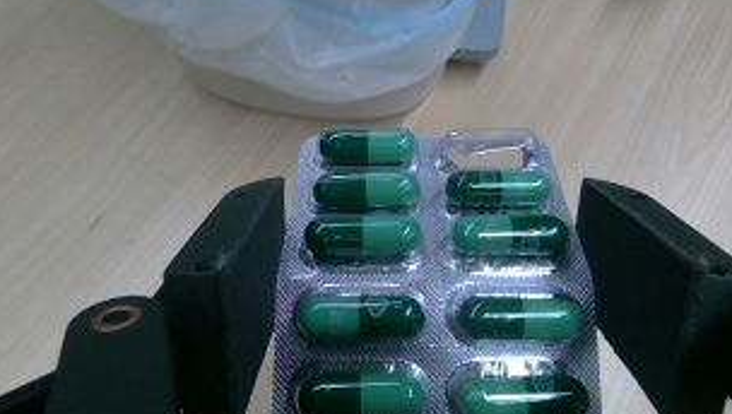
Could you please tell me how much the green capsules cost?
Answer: I'm sorry, but the price can't be told from this photo.
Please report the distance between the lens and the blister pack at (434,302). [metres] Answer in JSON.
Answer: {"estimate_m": 0.081}
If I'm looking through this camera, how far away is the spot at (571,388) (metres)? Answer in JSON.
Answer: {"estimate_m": 0.077}
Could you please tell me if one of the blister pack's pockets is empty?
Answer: Yes, one is empty.
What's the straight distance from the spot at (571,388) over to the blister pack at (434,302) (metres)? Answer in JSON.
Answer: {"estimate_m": 0.024}
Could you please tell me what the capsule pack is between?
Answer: The two black gripper fingers.
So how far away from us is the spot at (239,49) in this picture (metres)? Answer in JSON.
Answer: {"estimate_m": 0.215}
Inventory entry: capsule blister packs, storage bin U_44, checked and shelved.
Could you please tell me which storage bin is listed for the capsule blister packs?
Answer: The listed storage bin is U_44.
